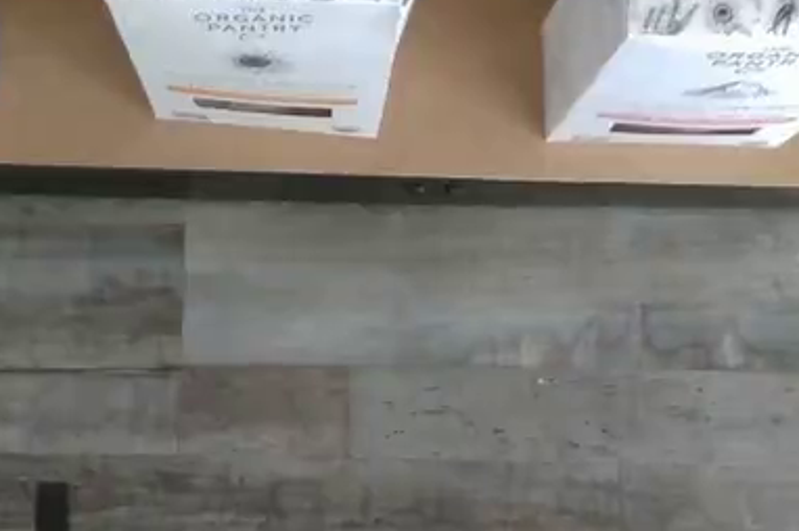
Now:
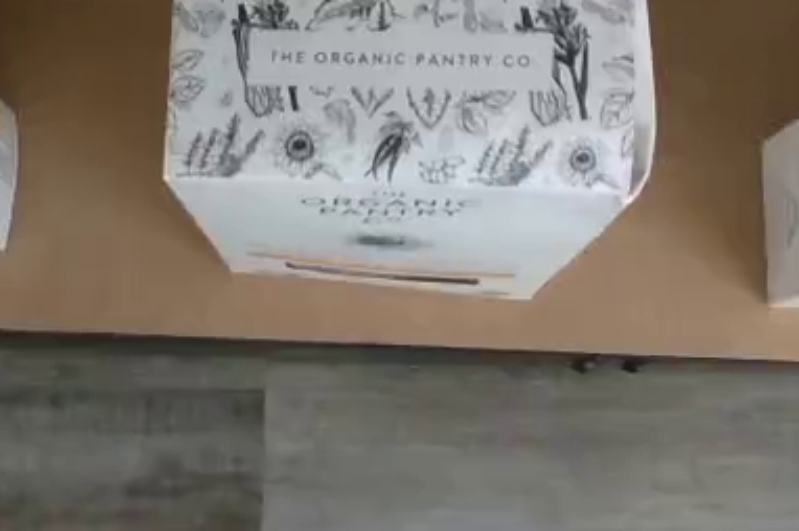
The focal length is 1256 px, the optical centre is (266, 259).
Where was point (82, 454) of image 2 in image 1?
[43, 274]
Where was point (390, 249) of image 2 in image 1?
[262, 71]
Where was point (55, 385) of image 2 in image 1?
[22, 223]
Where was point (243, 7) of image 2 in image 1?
out of view
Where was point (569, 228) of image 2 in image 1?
[375, 43]
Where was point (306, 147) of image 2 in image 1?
out of view
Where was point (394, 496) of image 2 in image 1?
[282, 302]
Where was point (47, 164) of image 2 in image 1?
[17, 40]
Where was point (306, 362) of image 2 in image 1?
[216, 204]
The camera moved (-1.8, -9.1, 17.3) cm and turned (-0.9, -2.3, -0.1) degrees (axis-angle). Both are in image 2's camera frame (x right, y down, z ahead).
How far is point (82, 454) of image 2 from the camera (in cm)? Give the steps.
Match in image 1: (43, 274)
Lens distortion: small
Corrected for the turn = (43, 274) rotated by (0.9, 2.3, 0.1) degrees = (95, 254)
Parallax in y = 254 - 454 = -200 px
Pixels from centre = 254 - 259 = -5 px
Depth = (focal length * move down - pixels from centre * move ahead) / parallax = (1256 * (-9.1) - (-5) * 17.3) / (-200) = (-11429.6 - (-86.5)) / (-200) = -11343.1 / (-200) = 56.7 cm
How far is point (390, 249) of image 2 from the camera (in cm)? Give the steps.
Match in image 1: (262, 71)
Lens distortion: small
Corrected for the turn = (262, 71) rotated by (0.9, 2.3, 0.1) degrees = (313, 51)
Parallax in y = 51 - 249 = -198 px
Pixels from centre = 51 - 259 = -208 px
Depth = (focal length * move down - pixels from centre * move ahead) / parallax = (1256 * (-9.1) - (-208) * 17.3) / (-198) = (-11429.6 - (-3598.4)) / (-198) = -7831.2 / (-198) = 39.6 cm
